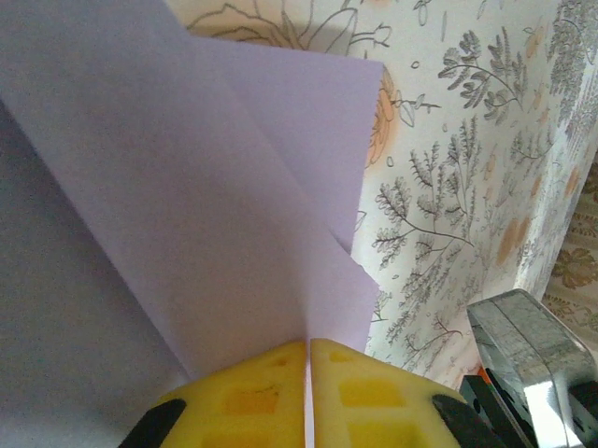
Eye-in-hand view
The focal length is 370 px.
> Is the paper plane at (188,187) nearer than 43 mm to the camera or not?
No
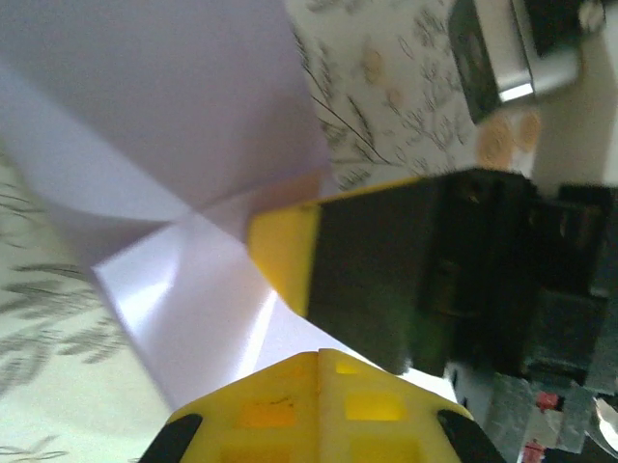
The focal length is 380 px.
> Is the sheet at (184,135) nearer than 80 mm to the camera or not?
No
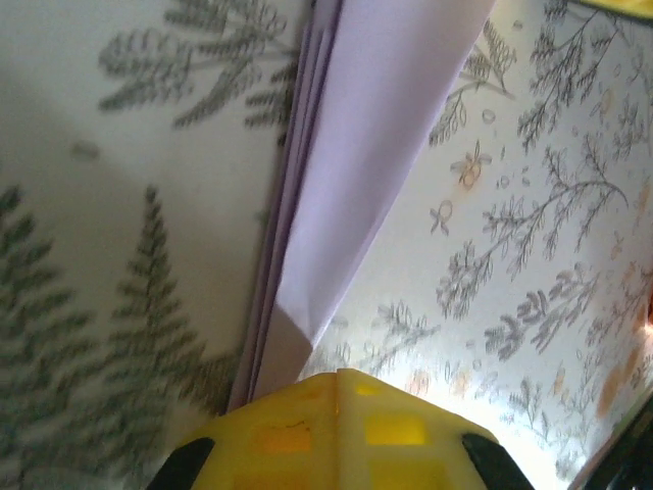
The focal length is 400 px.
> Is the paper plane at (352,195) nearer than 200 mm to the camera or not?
Yes
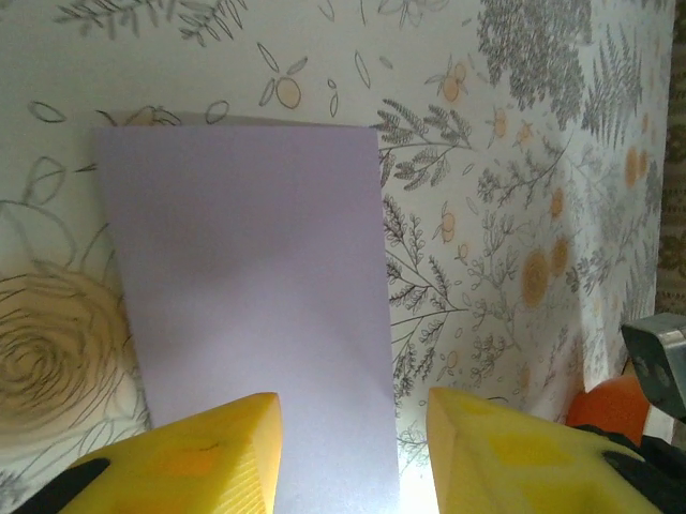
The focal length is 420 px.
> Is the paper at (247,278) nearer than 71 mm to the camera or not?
No
